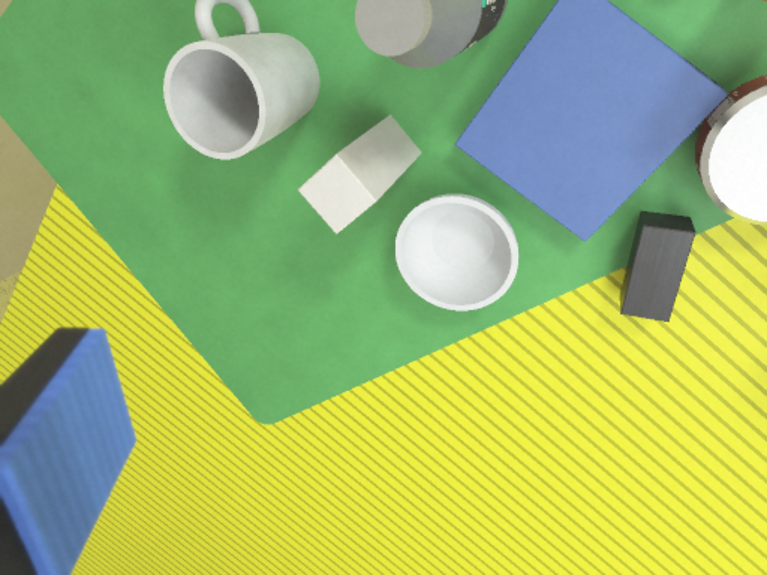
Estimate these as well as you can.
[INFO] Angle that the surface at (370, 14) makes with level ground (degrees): 0°
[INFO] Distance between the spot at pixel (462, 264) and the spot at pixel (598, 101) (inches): 6.1 inches
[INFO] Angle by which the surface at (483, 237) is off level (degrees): 0°
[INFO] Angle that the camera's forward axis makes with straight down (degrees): 33°
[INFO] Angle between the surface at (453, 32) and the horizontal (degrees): 67°
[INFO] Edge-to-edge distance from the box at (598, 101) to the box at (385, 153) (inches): 1.2 inches
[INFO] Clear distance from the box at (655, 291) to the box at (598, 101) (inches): 0.7 inches
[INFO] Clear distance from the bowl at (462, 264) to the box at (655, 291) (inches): 2.9 inches
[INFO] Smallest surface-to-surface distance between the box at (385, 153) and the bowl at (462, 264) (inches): 1.0 inches
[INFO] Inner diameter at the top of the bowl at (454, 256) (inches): 3.2 inches
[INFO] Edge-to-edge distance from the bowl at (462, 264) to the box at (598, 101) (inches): 0.7 inches
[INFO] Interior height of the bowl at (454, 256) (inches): 1.1 inches
